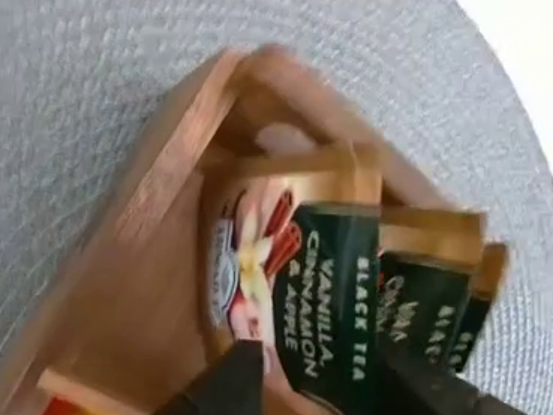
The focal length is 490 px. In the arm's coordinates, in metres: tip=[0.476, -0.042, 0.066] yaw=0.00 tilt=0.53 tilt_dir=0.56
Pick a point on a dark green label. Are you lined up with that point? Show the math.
Dark green label: pixel (301, 280)
Spot straight below the gripper: (312, 348)
Gap right in the picture ≈ -0.007 m
Gap up in the picture ≈ 0.017 m
Picture right, in the arm's axes = (cos(yaw), sin(yaw)) = (cos(0.00), sin(0.00)) = (1.000, 0.000)
Picture up, in the arm's axes = (-sin(yaw), cos(yaw)) = (0.000, 1.000)
Move = gap right × picture right + gap up × picture up = -0.007 × (1.000, 0.000) + 0.017 × (0.000, 1.000) = (-0.007, 0.017) m
Target = tip + move = (0.476, -0.042) + (-0.007, 0.017) = (0.469, -0.025) m
Distance to move = √((-0.007)² + 0.017²) = 0.018 m
Lined up (within 0.02 m)? 0.018 < 0.02, so yes
